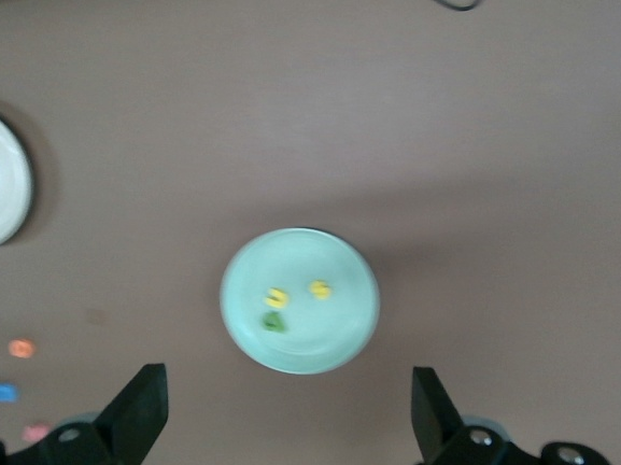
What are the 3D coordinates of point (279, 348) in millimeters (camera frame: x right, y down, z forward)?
(-42, 158, 574)

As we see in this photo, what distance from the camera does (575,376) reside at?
552 mm

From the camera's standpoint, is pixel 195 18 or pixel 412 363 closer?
pixel 195 18

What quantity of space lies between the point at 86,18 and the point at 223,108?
20.6cm

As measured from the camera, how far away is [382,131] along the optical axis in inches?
20.49

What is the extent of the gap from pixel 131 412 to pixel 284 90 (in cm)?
46.1

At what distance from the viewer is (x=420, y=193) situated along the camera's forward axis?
0.53m

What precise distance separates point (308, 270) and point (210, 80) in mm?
275

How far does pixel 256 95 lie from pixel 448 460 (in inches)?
19.50

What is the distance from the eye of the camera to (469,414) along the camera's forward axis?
574 mm

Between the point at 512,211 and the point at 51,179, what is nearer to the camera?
the point at 512,211

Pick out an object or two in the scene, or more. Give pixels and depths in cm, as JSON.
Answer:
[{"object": "green plate", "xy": [329, 337], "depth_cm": 56.8}]

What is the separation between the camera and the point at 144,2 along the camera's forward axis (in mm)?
516

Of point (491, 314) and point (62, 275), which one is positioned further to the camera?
point (62, 275)

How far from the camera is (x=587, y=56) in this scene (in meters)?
0.48

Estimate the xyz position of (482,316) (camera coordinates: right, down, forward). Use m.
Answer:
(0.230, 0.113, 0.550)

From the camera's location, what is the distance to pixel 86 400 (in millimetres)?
624

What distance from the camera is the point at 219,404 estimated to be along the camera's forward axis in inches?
23.91
